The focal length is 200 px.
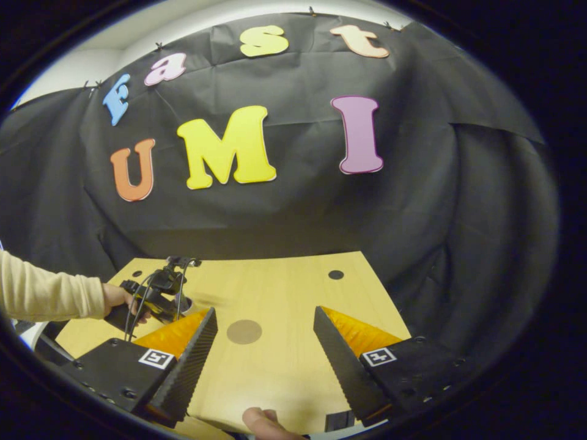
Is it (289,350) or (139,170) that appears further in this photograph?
(139,170)

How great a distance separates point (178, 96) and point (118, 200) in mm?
671

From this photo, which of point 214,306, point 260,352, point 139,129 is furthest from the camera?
point 139,129

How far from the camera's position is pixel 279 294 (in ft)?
1.852

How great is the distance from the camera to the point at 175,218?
720 millimetres

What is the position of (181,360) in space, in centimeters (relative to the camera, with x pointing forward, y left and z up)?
(6.1, 5.2, -8.0)

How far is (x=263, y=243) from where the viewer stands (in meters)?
0.745

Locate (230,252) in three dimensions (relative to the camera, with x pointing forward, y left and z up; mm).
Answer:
(764, 254, -152)

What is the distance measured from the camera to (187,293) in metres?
0.567

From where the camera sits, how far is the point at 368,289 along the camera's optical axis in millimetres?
545

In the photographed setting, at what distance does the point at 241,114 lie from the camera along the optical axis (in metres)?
0.576

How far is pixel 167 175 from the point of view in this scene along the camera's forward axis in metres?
0.675

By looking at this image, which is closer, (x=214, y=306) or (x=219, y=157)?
(x=214, y=306)

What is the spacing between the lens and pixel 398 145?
1.884ft

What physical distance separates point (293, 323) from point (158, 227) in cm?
72.9

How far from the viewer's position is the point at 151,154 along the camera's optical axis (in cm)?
64.5

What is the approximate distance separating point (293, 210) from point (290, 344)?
18.68 inches

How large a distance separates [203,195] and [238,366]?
66.0 centimetres

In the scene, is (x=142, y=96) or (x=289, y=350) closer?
(x=289, y=350)

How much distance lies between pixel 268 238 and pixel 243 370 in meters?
0.527

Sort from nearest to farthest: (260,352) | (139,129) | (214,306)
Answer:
(260,352), (214,306), (139,129)

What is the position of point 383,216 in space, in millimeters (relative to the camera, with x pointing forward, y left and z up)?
(674, -335, 18)

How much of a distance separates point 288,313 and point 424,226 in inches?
25.11
